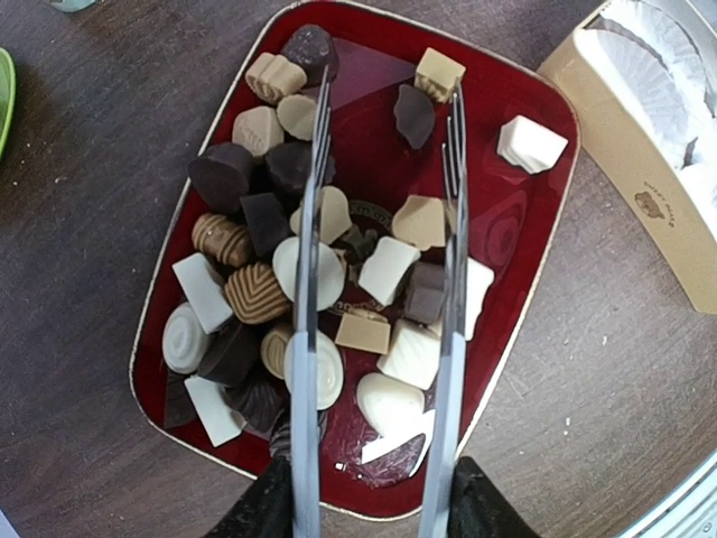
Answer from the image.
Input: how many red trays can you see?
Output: there's one red tray.
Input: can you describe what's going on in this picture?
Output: a gripper with two long fork-like metal fingers is held over a red tray of assorted chocolates in white, caramel and dark brown. the tray sits on a dark wood-look surface. there's a tan box with pale paper-like liners at the top right and a bit of something green at the left edge.
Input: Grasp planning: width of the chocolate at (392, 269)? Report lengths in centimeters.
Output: 1.7 cm
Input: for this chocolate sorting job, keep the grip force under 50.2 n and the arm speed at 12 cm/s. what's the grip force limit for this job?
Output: under 50.2 n
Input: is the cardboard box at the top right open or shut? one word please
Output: open
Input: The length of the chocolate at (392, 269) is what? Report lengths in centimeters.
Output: 2.5 cm
